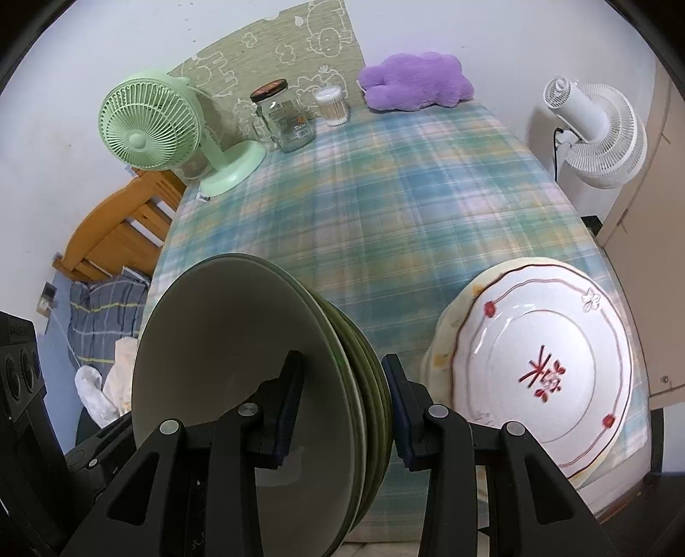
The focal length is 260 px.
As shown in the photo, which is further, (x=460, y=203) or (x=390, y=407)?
(x=460, y=203)

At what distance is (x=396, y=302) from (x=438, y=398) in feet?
0.37

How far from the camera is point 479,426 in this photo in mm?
72

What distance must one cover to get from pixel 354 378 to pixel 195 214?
528 millimetres

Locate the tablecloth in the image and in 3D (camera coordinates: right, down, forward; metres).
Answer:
[385,205], at (0.057, -0.112, 0.322)

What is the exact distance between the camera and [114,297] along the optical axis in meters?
0.75

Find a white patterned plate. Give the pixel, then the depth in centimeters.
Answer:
[547,364], 16.5 centimeters

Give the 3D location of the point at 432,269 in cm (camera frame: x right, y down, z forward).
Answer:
(9.6, -2.5, 26.5)

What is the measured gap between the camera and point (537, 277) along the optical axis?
176 millimetres

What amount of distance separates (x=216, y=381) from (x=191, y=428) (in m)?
0.07

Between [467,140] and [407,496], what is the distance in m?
0.48

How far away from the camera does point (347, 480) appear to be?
0.07 meters

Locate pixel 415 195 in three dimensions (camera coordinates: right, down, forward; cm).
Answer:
(9.8, -12.7, 31.6)

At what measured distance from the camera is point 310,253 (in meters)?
0.32

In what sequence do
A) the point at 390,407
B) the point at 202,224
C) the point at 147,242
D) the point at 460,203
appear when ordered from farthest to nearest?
1. the point at 147,242
2. the point at 202,224
3. the point at 460,203
4. the point at 390,407

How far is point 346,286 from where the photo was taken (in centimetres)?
28.7

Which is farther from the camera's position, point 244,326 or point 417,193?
point 417,193

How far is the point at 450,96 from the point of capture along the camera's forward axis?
0.37 meters

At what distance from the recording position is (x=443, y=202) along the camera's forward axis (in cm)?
29.8
